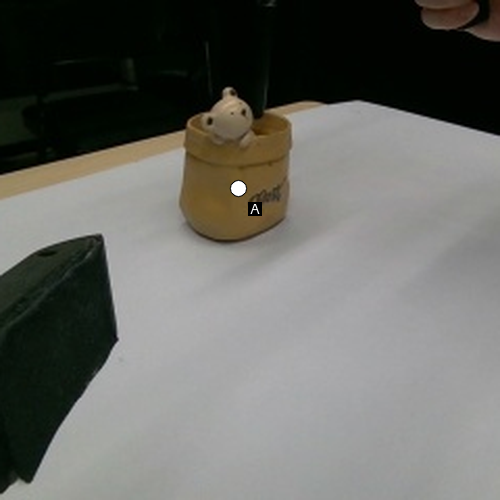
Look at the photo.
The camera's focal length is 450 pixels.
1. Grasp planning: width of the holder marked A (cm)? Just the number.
7.4
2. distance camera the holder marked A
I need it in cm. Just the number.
31.0
